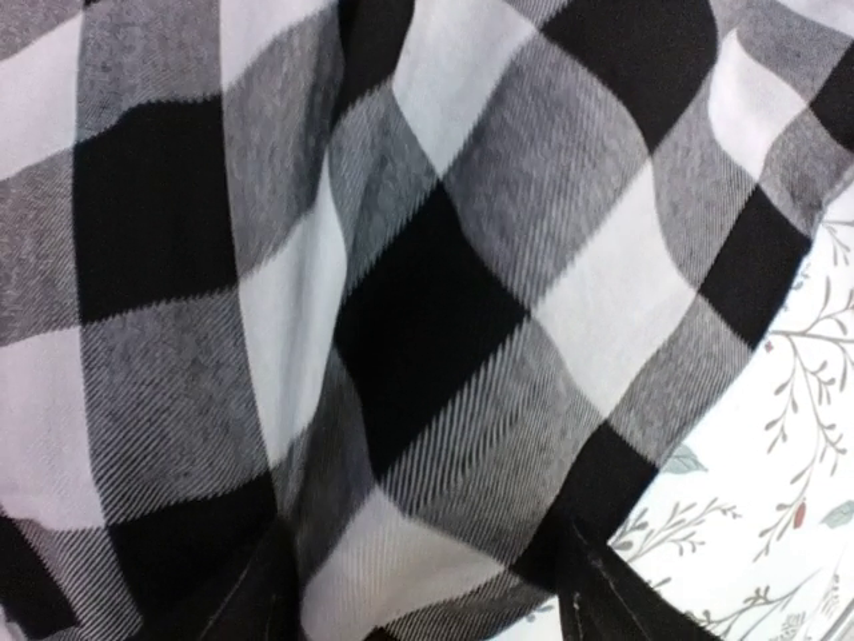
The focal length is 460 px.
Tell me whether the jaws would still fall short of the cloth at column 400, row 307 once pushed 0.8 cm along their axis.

yes

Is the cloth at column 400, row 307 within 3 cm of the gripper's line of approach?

no

